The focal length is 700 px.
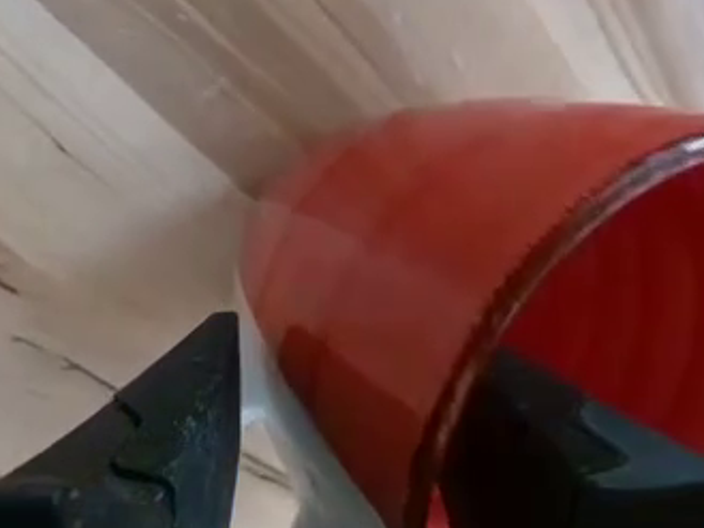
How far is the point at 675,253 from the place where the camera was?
147 millimetres

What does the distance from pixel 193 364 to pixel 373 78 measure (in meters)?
0.11

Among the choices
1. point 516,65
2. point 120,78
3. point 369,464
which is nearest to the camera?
point 369,464

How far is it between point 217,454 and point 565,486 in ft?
0.12

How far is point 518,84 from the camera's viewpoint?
192 mm

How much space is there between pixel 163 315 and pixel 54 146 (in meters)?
0.05

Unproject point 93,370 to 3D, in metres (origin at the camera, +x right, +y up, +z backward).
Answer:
(-0.062, -0.026, -0.161)

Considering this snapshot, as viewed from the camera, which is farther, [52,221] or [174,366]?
[52,221]

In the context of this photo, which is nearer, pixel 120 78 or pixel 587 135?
pixel 587 135

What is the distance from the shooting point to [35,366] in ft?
0.51

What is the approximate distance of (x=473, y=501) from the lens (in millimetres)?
87

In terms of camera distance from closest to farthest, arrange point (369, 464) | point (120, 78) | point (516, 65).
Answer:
point (369, 464), point (120, 78), point (516, 65)

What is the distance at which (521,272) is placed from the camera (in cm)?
7.5

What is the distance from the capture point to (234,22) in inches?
6.01

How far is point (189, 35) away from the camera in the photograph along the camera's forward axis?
149 millimetres

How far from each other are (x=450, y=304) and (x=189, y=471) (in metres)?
0.03

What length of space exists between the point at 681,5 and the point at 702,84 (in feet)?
0.09

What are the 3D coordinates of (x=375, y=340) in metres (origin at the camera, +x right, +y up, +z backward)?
(0.003, -0.009, -0.088)

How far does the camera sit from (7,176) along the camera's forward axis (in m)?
0.14

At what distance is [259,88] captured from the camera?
16.0cm

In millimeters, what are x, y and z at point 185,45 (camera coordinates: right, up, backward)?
(-37, 49, -149)

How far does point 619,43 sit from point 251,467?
15.7 cm

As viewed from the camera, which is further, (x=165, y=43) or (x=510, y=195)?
(x=165, y=43)
